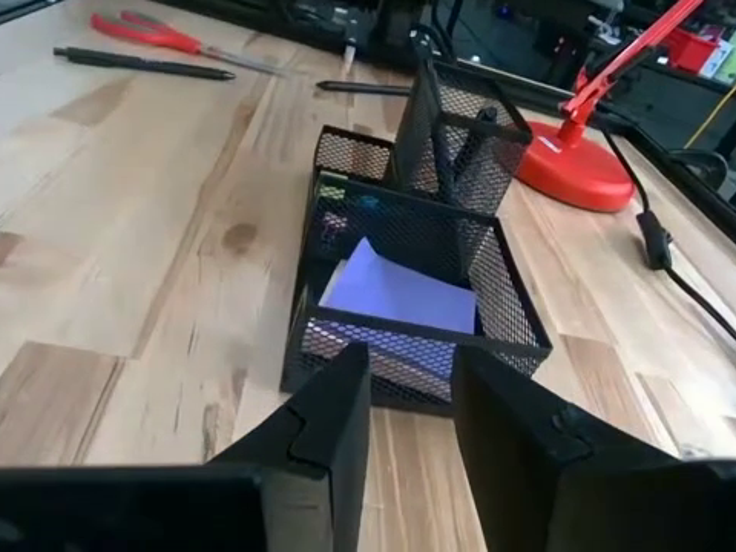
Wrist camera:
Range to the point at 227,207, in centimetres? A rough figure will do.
31
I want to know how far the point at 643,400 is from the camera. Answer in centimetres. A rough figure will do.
28
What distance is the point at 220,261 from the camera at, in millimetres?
270
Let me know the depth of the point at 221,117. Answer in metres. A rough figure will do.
0.41
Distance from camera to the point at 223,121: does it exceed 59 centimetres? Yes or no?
No.
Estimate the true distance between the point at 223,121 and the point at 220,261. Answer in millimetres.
179
